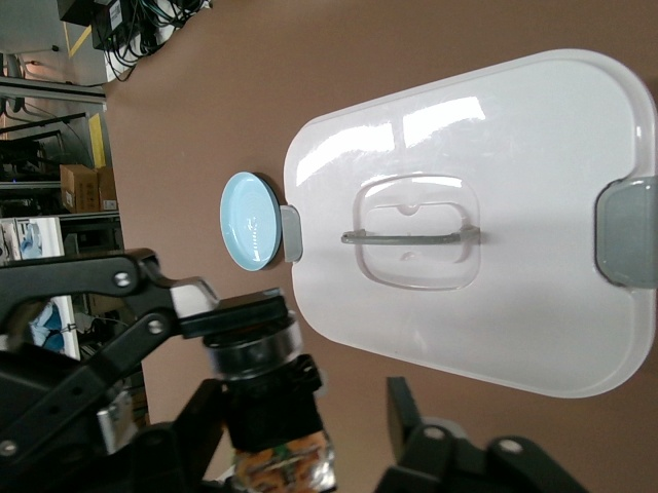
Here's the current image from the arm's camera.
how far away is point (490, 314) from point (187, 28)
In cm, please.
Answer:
My estimate is 84.8cm.
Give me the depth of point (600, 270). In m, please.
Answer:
0.246m from the camera.
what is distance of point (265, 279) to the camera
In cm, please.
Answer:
75.5cm or so.
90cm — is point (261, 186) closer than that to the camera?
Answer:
Yes.
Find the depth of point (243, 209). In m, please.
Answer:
The camera is 0.748m from point (243, 209).
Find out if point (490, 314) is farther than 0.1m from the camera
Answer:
Yes.
